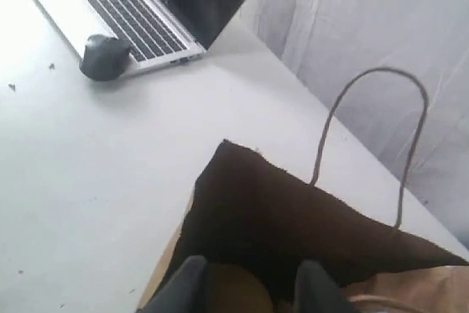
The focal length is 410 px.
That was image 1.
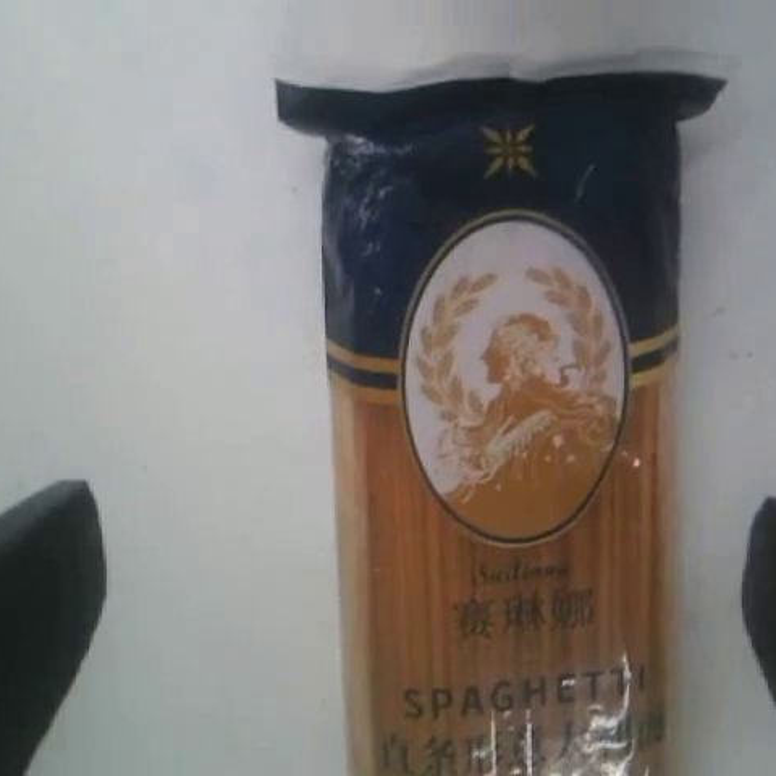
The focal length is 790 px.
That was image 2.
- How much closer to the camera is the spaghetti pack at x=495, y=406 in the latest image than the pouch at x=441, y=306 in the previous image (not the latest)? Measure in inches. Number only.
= 3.8
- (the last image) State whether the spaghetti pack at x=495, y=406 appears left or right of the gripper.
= right
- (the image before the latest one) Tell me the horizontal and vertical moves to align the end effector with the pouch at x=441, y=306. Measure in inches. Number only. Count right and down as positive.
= (5.0, 4.0)
